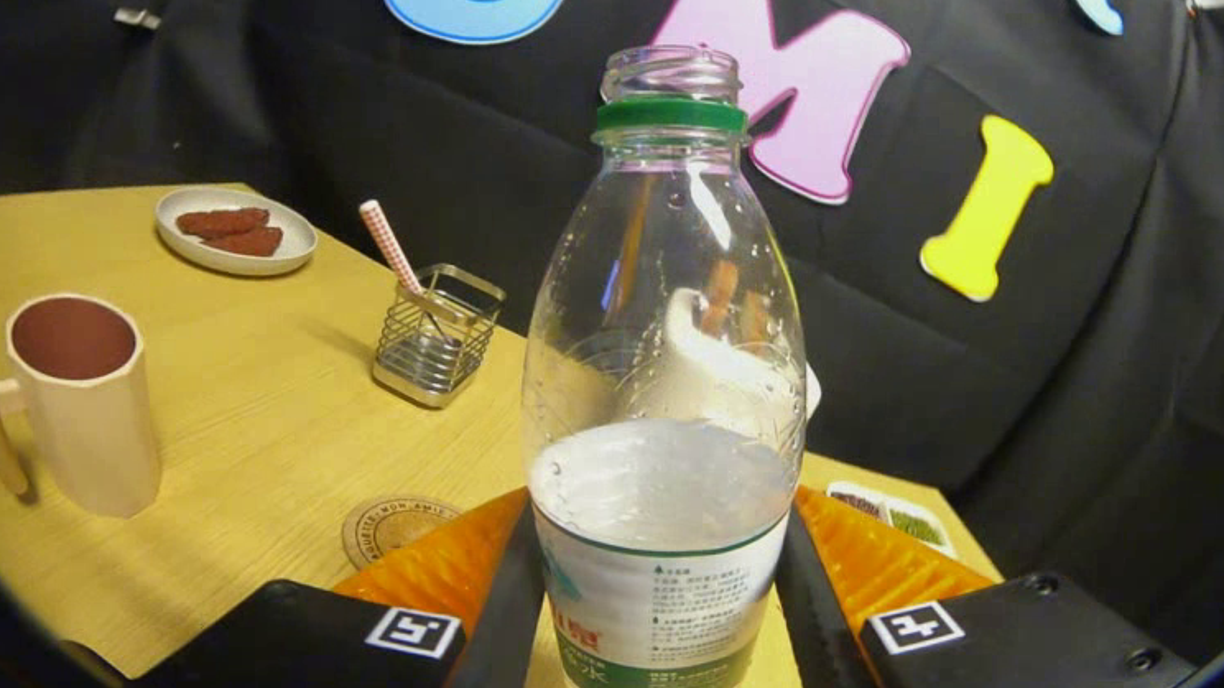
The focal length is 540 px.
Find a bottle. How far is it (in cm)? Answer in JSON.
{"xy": [660, 397], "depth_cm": 9.5}
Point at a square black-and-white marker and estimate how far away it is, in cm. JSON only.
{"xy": [412, 631], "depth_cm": 6.3}
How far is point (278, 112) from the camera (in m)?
0.647
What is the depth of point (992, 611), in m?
0.062
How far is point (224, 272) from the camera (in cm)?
41.5
